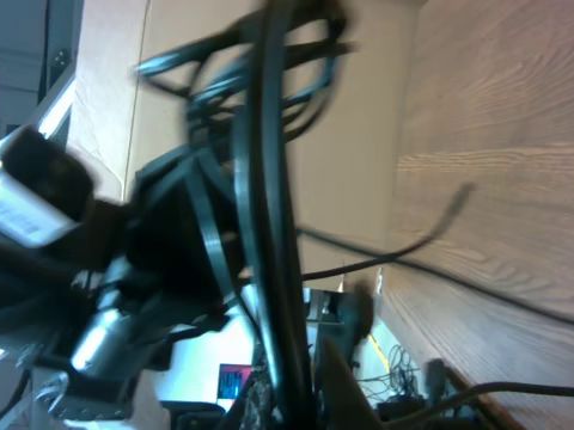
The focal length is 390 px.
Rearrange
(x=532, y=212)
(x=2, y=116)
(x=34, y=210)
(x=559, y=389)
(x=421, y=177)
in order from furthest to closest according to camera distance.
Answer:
(x=2, y=116) > (x=421, y=177) > (x=532, y=212) > (x=559, y=389) > (x=34, y=210)

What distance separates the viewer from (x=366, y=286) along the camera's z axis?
103.0cm

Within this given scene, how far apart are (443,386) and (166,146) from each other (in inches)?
30.85

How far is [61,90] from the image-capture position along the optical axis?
8.301 ft

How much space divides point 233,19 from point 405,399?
89.2 cm

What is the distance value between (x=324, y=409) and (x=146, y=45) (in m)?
1.042

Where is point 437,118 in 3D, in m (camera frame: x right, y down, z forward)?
(0.310, -0.199, 0.781)

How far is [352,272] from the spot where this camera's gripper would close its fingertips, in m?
0.952

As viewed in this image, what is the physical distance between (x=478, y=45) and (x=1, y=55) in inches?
130.69

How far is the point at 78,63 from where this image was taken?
37.23 inches

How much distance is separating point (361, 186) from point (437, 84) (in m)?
0.314

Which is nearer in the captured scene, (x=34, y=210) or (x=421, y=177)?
(x=34, y=210)

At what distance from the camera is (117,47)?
0.944 meters

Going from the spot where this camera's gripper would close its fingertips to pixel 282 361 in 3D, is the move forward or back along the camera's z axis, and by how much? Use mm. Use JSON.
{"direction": "back", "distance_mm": 25}

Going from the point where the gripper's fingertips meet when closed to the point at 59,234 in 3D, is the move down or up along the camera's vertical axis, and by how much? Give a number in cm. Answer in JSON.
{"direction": "up", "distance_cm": 2.5}

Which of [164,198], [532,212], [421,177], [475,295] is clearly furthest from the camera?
[421,177]

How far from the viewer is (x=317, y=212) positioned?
3.287 ft

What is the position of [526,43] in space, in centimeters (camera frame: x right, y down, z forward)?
(33.4, -23.9, 51.5)

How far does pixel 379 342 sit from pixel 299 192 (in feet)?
1.417

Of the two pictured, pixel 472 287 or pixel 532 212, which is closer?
pixel 532 212

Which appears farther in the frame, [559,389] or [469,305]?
[469,305]

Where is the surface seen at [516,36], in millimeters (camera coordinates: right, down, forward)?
(335, -262, 542)

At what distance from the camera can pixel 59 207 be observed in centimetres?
17.5

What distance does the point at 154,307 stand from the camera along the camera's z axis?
203mm

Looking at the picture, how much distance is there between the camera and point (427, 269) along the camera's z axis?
0.755 m

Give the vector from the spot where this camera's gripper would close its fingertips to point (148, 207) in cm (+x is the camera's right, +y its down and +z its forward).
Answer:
(-7.3, -3.8, 10.0)

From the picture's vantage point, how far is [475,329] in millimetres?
570
